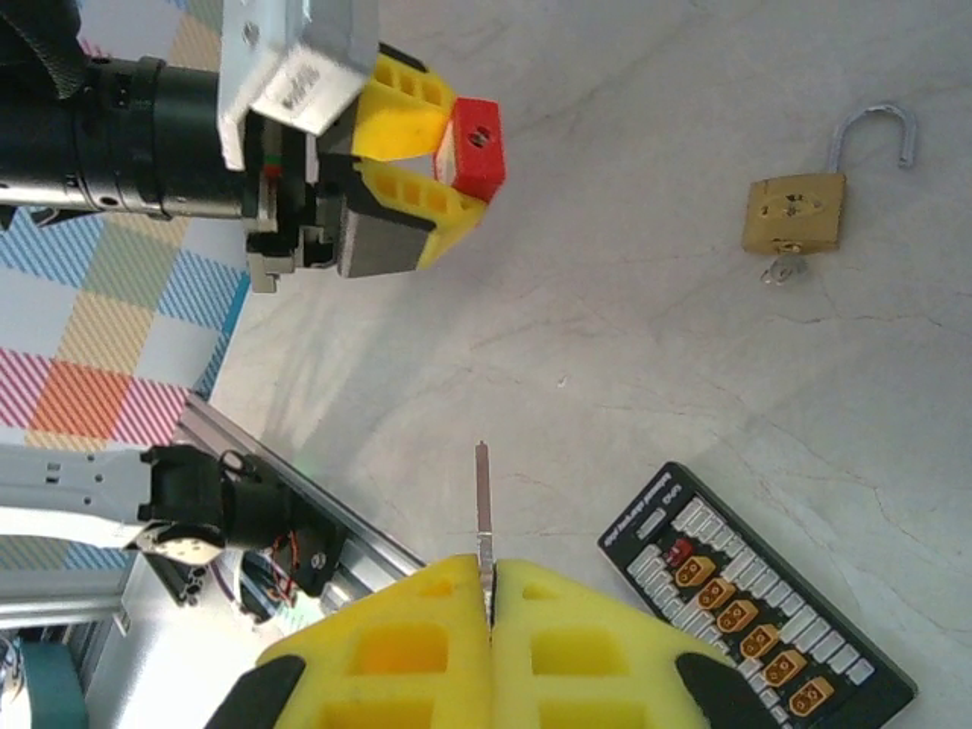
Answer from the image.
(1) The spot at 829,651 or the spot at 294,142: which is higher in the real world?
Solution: The spot at 294,142.
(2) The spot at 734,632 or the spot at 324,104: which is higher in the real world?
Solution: The spot at 324,104.
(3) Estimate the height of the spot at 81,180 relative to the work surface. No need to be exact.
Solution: 29 cm.
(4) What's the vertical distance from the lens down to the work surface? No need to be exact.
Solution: 34 cm.
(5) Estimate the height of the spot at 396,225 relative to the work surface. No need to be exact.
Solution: 20 cm.
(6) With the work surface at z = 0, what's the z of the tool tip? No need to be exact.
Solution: 26 cm.
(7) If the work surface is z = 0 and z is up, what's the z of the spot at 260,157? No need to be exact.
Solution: 25 cm.
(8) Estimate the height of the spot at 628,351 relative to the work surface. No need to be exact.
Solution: 0 cm.
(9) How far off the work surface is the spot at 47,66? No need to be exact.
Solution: 31 cm.
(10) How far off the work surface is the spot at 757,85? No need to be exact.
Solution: 0 cm.
